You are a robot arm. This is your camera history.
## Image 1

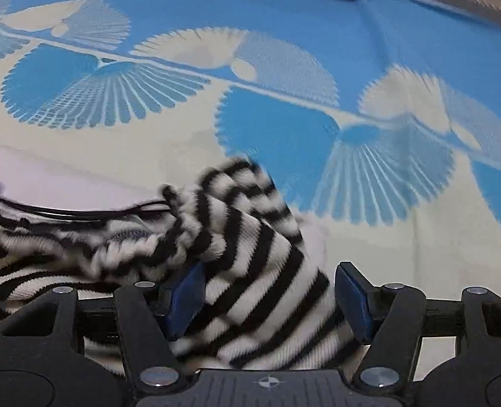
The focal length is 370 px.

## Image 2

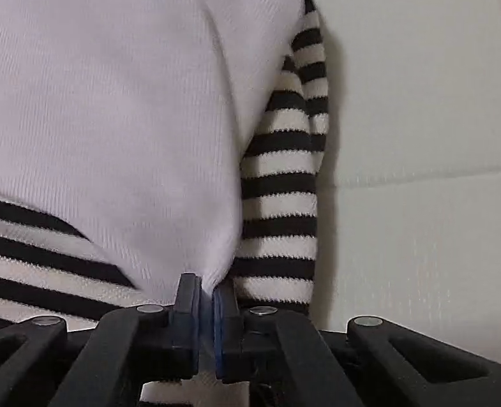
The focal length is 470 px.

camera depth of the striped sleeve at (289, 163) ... 17.1cm
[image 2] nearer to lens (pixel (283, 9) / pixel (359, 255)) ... pixel (283, 9)
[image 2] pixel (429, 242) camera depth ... 19.3cm
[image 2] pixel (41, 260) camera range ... 15.0cm
